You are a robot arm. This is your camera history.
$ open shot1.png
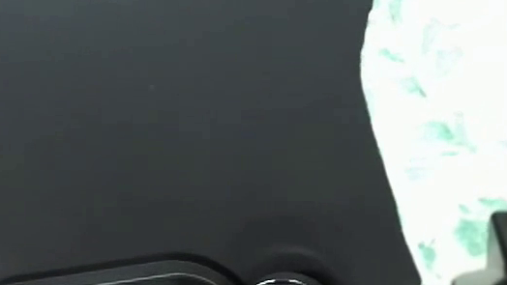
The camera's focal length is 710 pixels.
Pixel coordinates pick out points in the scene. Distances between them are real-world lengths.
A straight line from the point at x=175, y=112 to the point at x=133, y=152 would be five centimetres long.
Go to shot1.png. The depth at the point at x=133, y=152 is sixty-four centimetres.
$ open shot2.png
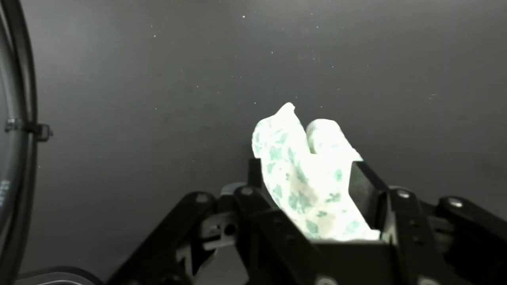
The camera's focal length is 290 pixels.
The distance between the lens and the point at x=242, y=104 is forty-one centimetres.
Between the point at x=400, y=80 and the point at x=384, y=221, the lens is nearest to the point at x=384, y=221.
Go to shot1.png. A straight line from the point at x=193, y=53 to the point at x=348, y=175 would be sixteen centimetres long.
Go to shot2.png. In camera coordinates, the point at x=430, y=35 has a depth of forty-one centimetres.
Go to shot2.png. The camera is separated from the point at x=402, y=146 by forty-three centimetres.
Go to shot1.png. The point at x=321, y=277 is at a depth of sixty-three centimetres.
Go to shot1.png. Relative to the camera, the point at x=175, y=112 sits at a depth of sixty-two centimetres.
